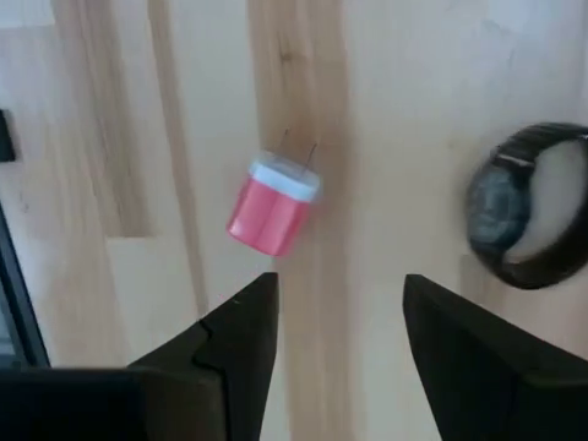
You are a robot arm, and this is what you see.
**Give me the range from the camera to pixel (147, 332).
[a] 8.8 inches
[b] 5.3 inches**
a

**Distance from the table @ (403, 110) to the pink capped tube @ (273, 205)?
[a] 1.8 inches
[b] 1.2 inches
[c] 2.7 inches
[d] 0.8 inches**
c

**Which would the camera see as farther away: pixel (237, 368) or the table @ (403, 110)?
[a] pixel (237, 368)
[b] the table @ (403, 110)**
b

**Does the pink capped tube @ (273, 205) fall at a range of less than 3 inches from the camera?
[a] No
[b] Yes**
a

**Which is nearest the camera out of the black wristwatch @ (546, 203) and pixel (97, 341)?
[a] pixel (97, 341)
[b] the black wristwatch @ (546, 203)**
b

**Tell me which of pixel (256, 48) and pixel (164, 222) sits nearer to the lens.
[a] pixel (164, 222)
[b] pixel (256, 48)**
b

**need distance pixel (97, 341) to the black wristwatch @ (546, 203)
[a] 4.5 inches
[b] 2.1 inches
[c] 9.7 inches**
c

